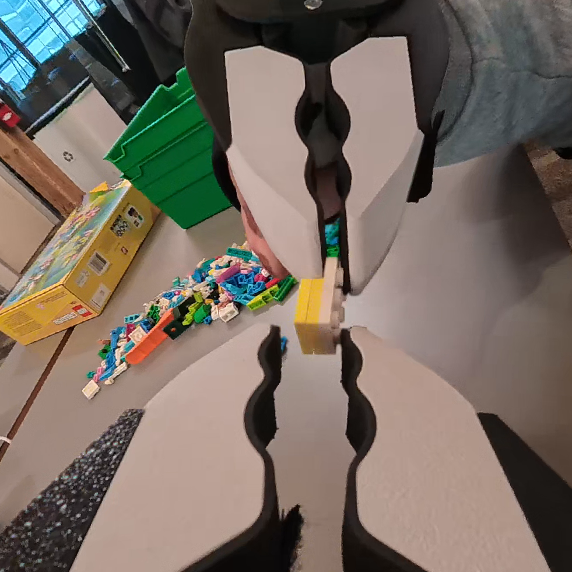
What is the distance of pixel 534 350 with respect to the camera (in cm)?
23.8

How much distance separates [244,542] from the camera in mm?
64

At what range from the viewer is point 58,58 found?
515.3 centimetres

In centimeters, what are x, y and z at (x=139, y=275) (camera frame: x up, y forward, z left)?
(0.6, 65.9, 19.6)

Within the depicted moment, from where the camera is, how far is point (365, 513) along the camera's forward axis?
68mm

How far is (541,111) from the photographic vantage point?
0.28 m

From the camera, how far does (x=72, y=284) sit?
0.62 meters

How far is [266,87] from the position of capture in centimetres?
17.2

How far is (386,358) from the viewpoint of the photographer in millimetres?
108

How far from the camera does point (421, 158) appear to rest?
17.5 cm
